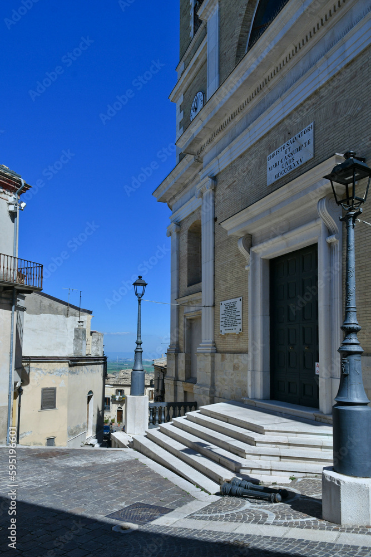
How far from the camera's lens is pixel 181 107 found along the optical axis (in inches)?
754

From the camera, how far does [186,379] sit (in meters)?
16.7

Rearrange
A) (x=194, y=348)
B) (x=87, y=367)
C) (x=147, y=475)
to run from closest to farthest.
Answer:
(x=147, y=475) → (x=194, y=348) → (x=87, y=367)

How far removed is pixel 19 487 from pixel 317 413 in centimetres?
518

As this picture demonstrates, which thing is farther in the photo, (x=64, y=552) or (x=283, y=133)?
(x=283, y=133)

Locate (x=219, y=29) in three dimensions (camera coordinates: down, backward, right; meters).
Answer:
(-8.31, -14.27, 1.14)

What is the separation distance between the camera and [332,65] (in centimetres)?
838

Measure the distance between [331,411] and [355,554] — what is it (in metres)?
4.28

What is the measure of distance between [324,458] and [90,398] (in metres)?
18.9

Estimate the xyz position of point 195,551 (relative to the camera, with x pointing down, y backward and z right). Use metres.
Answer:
(2.61, -4.08, 0.10)

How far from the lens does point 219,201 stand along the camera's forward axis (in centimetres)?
1333

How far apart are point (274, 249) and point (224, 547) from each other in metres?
7.06

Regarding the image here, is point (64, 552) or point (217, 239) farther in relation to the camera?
point (217, 239)

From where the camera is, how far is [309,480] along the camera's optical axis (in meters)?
5.96

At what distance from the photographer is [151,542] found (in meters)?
4.44

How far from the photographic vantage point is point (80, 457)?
337 inches

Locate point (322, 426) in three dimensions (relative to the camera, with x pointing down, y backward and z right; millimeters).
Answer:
(2543, -7344, 2356)

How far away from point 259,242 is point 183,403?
5579 mm

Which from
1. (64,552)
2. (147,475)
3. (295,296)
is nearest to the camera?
(64,552)

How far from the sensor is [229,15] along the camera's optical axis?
44.5 feet

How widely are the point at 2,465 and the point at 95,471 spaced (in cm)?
177

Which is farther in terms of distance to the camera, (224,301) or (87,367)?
(87,367)

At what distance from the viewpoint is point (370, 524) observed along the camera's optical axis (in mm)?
4113
